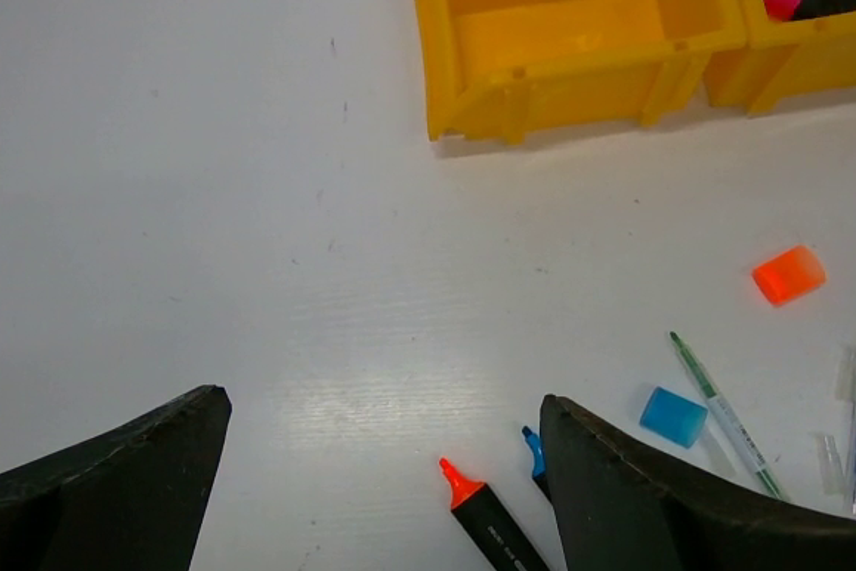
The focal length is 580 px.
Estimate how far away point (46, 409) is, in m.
0.406
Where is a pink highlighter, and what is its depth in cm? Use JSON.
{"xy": [790, 5], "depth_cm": 37.7}
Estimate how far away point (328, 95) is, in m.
0.426
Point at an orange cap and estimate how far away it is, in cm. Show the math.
Pixel: (790, 275)
Opposite edges: (762, 291), (818, 261)
Size in the image = √((818 − 762)² + (291 − 261)²) = 64 px
Actual size ≈ 3.6 cm
Distance from the camera = focal length × actual size ÷ size in the image = 580 × 3.6 ÷ 64 = 32.6 cm
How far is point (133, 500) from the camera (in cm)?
10.1
